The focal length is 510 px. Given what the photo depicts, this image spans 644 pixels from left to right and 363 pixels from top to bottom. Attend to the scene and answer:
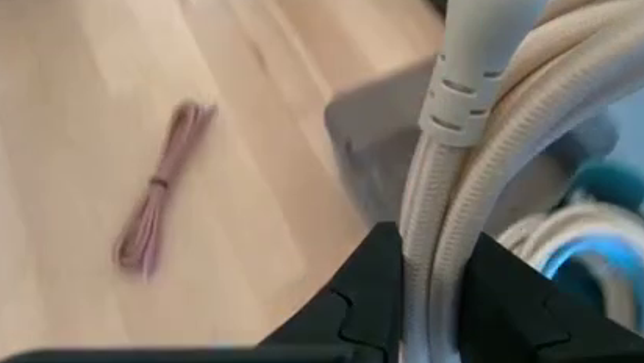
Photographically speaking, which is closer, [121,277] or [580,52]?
[580,52]

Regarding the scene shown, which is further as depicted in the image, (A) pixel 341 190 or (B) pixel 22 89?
(B) pixel 22 89

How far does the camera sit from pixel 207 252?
420 mm

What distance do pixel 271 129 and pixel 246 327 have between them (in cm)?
17.6

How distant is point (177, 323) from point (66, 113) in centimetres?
23.1

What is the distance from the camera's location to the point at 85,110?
492mm

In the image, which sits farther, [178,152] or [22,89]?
[22,89]

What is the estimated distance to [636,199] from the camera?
0.340 meters

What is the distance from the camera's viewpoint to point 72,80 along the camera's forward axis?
0.509 m

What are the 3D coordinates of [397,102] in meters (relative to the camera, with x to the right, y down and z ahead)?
(0.066, -0.068, 0.425)

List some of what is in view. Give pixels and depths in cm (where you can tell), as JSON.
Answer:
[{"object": "teal bin", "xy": [633, 273], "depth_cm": 31.1}, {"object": "beige USB cable coil", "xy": [618, 52]}]

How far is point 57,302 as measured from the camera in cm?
40.9

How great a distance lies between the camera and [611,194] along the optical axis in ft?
1.131

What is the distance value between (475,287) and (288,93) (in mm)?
423

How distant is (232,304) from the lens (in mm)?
399

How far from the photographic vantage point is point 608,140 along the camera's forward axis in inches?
14.30

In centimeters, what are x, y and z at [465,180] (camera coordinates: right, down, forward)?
(2.5, 0.0, 8.7)

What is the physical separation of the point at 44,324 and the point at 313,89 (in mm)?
288
